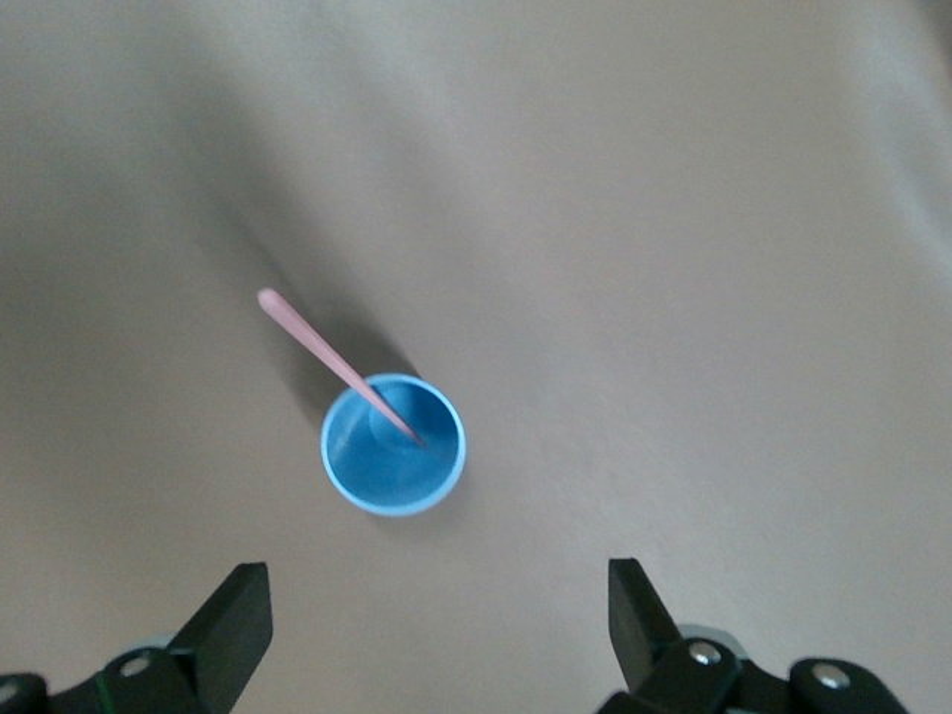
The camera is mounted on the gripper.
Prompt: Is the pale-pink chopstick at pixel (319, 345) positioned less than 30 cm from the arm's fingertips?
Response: yes

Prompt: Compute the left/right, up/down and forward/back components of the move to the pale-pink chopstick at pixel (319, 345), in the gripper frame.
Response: 7.4 cm to the left, 5.0 cm up, 15.3 cm forward

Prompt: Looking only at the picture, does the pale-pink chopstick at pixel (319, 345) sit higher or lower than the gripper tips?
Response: higher

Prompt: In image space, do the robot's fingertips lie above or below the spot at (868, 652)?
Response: above

